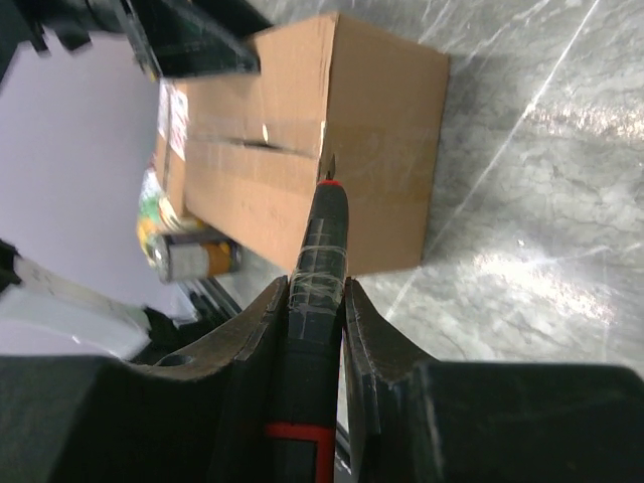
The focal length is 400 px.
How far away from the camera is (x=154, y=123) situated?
30.76 inches

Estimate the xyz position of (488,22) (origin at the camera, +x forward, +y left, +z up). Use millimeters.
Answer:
(254, -103, 140)

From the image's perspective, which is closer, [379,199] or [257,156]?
[379,199]

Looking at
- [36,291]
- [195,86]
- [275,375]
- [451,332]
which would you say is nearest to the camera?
[275,375]

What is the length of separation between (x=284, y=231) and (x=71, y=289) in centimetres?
38.1

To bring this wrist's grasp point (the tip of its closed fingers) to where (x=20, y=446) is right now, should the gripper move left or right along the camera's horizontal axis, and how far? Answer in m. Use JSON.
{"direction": "left", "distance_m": 0.018}

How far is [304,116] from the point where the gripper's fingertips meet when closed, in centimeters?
13.8

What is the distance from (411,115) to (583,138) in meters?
0.10

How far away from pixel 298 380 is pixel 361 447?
1.81 inches

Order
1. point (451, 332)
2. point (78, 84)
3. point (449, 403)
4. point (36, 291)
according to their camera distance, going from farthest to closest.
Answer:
point (78, 84) > point (36, 291) > point (451, 332) > point (449, 403)

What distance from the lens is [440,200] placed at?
0.967ft

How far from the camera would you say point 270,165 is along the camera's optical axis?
286 mm

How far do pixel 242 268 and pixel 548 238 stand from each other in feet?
1.49

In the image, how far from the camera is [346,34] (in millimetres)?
222

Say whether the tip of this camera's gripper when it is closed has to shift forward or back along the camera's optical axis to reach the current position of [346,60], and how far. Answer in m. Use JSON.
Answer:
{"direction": "forward", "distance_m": 0.077}

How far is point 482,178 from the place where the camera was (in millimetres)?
265

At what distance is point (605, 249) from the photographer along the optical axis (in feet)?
0.69

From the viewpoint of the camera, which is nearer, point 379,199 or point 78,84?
point 379,199

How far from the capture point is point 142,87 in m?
0.75

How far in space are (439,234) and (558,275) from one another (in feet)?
0.29

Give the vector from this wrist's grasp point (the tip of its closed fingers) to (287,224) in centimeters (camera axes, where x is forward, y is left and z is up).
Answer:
(12.3, 2.4, 2.8)

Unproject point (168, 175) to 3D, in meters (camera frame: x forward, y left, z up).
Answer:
(0.541, 0.221, 0.088)

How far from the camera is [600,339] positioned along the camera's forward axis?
0.703 feet

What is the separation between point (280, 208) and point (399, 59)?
0.12 metres

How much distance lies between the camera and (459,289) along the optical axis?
28.6cm

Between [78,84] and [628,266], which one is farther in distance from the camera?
[78,84]

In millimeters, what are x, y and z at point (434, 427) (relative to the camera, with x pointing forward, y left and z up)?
(34, -9, -16)
